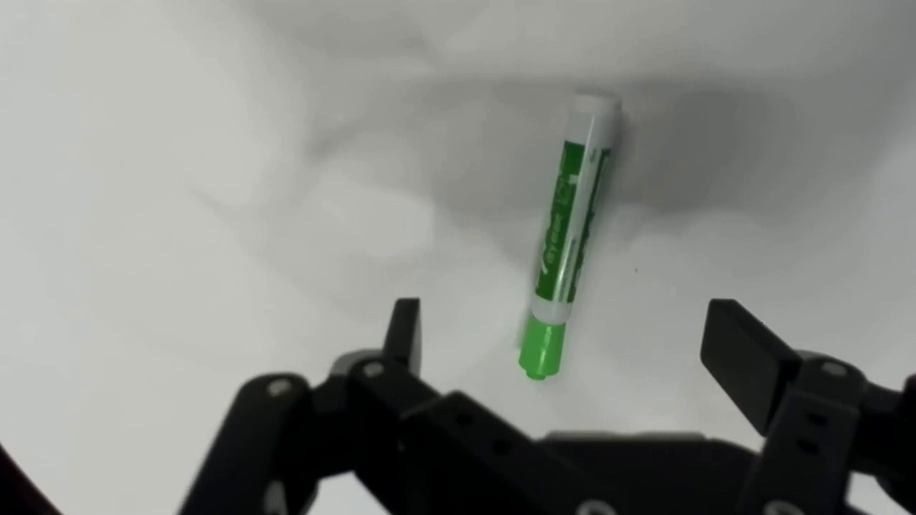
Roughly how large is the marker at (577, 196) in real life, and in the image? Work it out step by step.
Real span ≈ 12.4 cm
Edge pixels: (537, 380), (600, 96)
Span in pixels = √((600 - 537)² + (380 - 96)²) = 291 px
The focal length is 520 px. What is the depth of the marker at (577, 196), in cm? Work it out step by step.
Depth = focal length · real span / span in pixels = 520 · 12.4 / 291 = 22.2 cm
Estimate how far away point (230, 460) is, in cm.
8.8
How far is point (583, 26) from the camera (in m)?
0.201
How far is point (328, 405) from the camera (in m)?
0.111
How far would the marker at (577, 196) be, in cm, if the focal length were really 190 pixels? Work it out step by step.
Depth = focal length · real span / span in pixels = 190 · 12.4 / 291 = 8.1 cm
